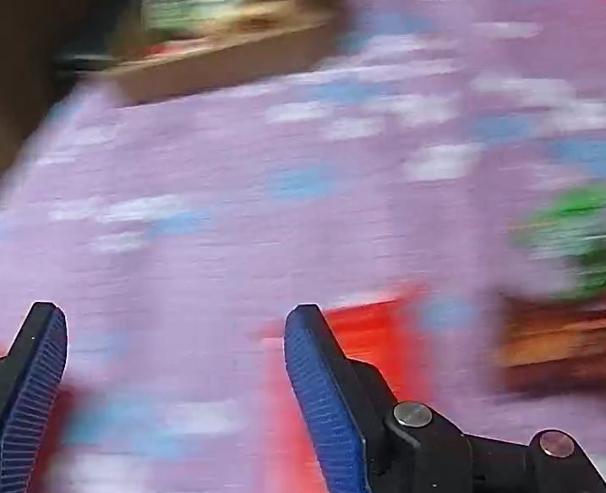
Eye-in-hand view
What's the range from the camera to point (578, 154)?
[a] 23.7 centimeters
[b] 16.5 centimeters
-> [a] 23.7 centimeters
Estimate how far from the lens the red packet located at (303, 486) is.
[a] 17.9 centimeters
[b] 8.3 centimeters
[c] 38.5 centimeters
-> [a] 17.9 centimeters
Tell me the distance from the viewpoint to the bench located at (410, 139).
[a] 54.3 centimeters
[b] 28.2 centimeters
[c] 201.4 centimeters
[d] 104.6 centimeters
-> [b] 28.2 centimeters
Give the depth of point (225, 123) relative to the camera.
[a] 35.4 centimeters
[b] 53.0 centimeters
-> [a] 35.4 centimeters
